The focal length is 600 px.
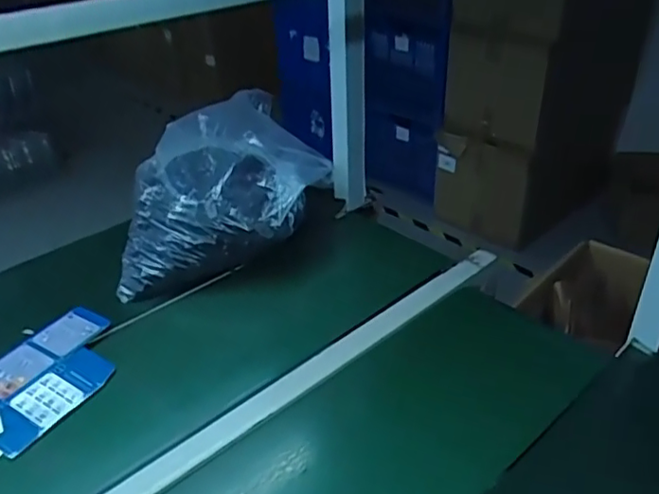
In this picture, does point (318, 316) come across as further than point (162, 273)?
Yes

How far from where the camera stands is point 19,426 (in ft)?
2.36

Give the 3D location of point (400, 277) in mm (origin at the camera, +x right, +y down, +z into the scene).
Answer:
(129, 56, 1076)

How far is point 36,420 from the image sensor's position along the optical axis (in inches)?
28.66

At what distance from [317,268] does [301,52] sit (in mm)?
1629

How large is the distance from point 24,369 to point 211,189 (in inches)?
14.20

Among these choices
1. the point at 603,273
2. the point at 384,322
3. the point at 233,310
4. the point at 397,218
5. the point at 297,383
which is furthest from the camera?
the point at 397,218

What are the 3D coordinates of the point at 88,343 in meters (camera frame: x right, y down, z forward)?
(-0.333, 0.133, 0.822)

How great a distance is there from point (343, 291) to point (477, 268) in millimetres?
242

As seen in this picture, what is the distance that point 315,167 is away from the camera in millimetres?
1024

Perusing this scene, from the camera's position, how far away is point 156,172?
0.96 m

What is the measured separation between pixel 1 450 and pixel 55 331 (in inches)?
7.45

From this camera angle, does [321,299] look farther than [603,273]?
No

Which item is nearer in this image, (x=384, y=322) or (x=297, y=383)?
(x=297, y=383)

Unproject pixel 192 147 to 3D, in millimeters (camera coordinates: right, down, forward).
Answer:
(-243, -177, 1055)

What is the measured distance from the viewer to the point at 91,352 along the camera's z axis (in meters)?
0.81

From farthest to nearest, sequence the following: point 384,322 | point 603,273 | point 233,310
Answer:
point 603,273 → point 233,310 → point 384,322

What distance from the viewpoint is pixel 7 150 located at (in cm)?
240.0

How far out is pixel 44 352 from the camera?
811 mm

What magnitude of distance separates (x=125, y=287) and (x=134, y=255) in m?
0.05

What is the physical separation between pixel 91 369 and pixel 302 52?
1.93 meters

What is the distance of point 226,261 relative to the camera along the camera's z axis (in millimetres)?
937

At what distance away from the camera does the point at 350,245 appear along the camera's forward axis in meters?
1.07
